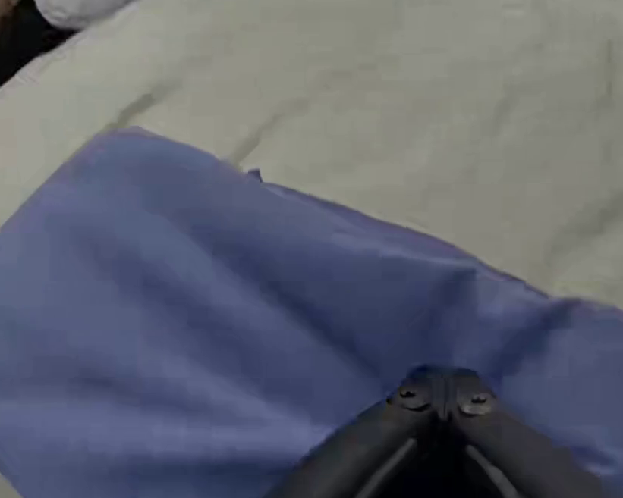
[INFO] 3D distance between pixel (331, 83) and pixel (212, 51) (centimeters): 21
[INFO] pixel (212, 51) depth (centimeters): 43
[INFO] pixel (457, 53) depth estimate (centimeters): 28
[INFO] pixel (597, 132) distance from lens (centimeters): 18
[INFO] viewer distance to pixel (331, 83) (centimeters): 29
[INFO] pixel (363, 439) camera distance (centimeters): 8
